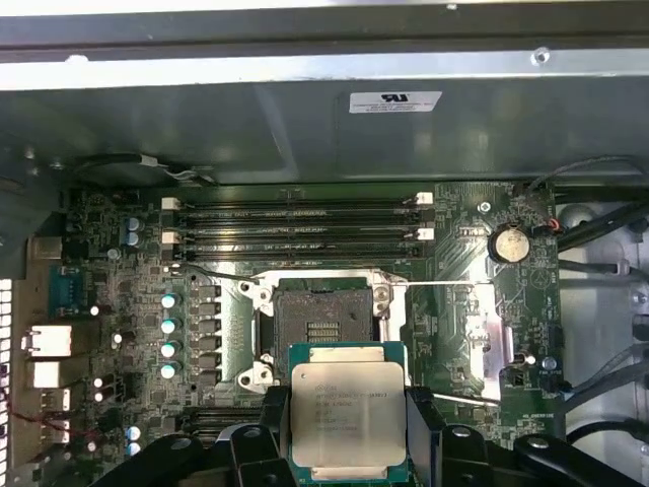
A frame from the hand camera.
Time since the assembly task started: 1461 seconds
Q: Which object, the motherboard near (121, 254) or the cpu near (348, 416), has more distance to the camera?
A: The motherboard.
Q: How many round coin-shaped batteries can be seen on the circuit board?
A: There is one coin-shaped battery.
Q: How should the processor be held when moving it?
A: Gently by its edges, without touching the contacts
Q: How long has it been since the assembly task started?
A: It has been 1461 seconds since the assembly task started.
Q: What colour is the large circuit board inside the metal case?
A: Green
